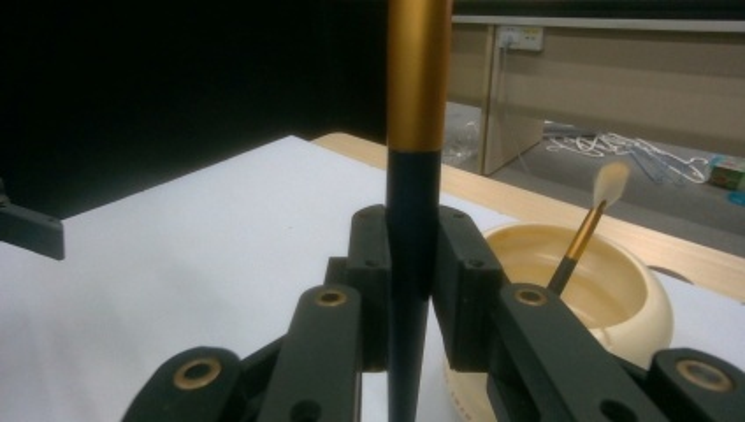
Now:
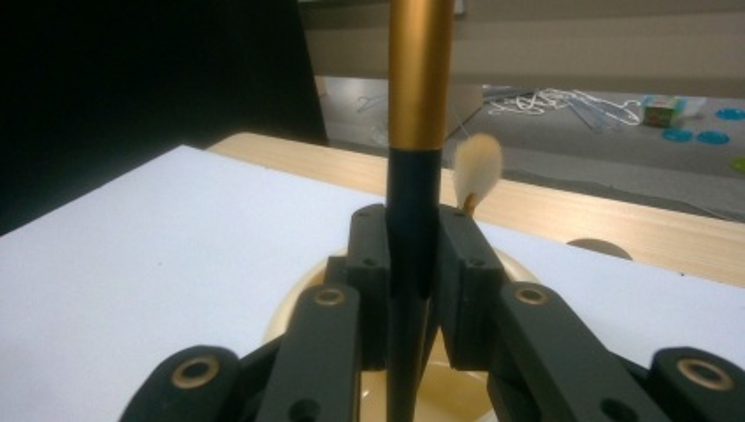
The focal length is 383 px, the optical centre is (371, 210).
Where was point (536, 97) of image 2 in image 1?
[598, 140]
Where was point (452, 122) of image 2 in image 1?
[509, 150]
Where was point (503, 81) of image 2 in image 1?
[569, 120]
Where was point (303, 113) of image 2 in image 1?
[374, 122]
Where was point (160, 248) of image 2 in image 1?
[287, 216]
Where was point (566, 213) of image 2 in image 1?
[638, 243]
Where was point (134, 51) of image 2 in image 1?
[247, 48]
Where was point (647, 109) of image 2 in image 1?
[714, 169]
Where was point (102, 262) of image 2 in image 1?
[241, 219]
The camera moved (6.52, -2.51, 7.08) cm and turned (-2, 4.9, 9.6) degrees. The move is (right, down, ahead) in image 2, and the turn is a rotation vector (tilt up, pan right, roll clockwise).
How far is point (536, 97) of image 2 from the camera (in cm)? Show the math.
Match in image 1: (598, 140)
Lens distortion: small
With the camera's turn undone = (598, 140) rotated by (2, -4.9, -9.6) degrees = (542, 97)
Disparity in x = 542 - 536 = 6 px, too small to triangulate
Depth ≈ 194.0 cm
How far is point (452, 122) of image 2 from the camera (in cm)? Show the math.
Match in image 1: (509, 150)
Lens distortion: small
With the camera's turn undone = (509, 150) rotated by (2, -4.9, -9.6) degrees = (461, 119)
Disparity in x = 461 - 452 = 9 px, too small to triangulate
Depth ≈ 168.6 cm
